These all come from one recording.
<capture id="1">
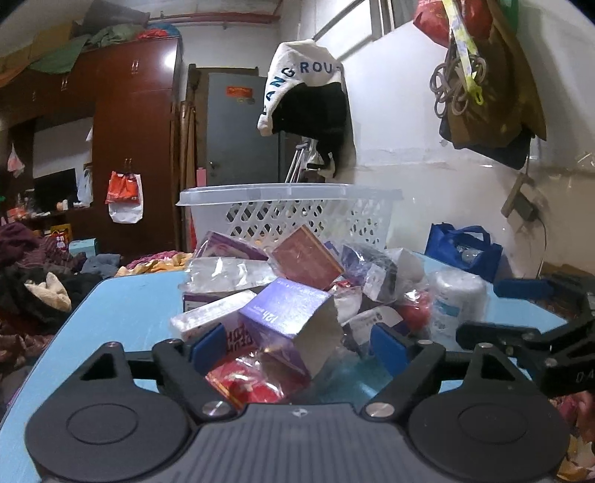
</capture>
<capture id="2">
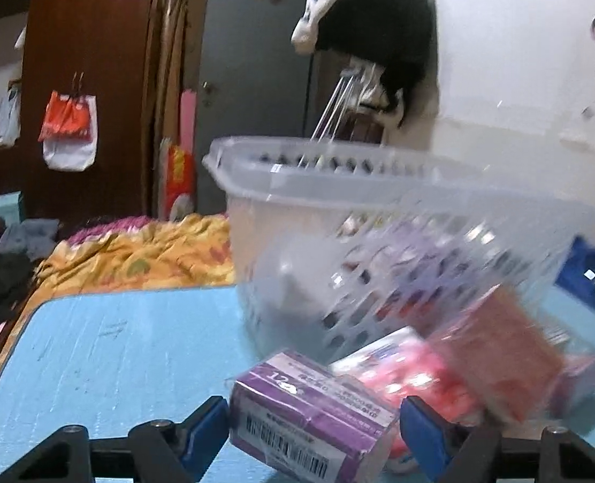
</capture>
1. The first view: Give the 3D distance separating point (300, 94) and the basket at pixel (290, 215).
1.30 meters
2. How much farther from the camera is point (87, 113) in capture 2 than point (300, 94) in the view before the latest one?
0.71 meters
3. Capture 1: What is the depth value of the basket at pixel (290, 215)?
0.30 meters
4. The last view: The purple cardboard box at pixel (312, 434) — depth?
0.11 meters
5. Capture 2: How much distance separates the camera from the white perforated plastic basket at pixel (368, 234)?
0.20 meters
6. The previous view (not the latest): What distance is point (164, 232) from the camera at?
2.30 meters
